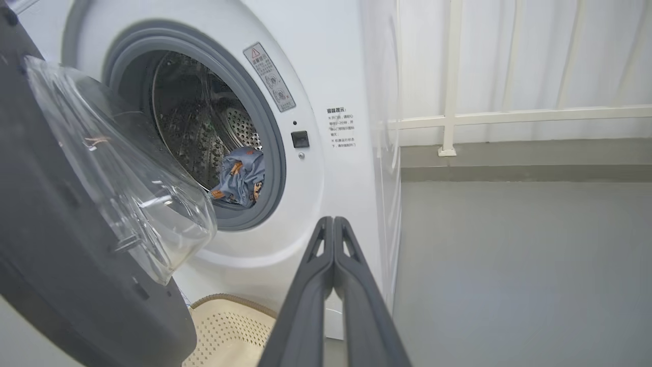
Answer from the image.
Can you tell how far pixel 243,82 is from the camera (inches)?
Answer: about 12.1 inches
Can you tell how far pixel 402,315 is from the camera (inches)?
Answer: about 21.7 inches
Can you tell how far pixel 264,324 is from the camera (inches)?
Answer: about 19.4 inches
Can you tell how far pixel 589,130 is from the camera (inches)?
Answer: about 34.9 inches
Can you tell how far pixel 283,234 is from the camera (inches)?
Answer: about 16.6 inches
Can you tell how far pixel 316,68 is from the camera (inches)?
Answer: about 10.3 inches
